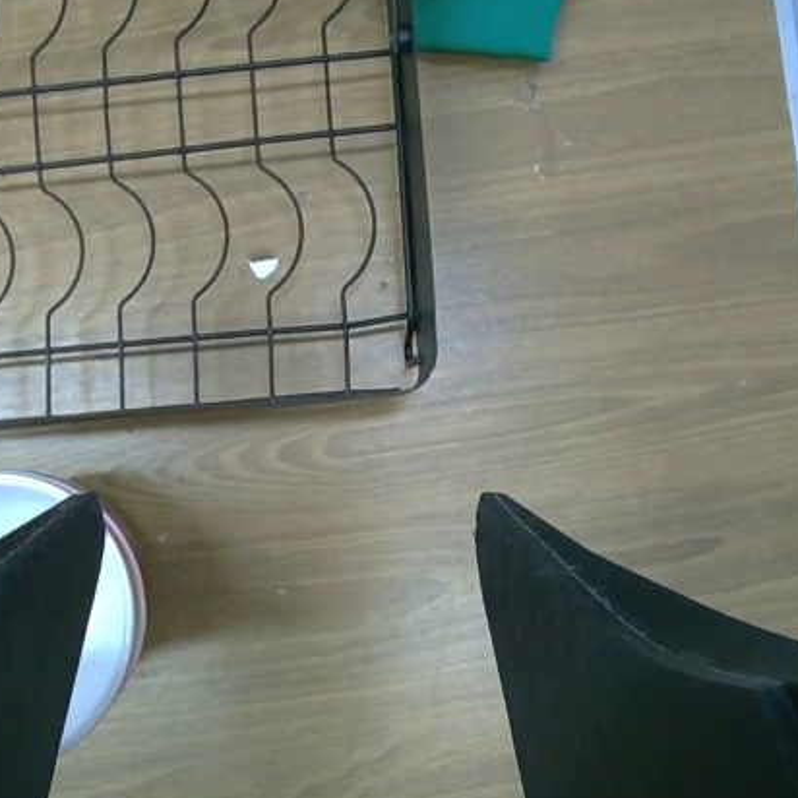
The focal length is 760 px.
the rack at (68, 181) left/right of gripper ... left
the rack offset from fingertips along pointing direction (metres) ... 0.257
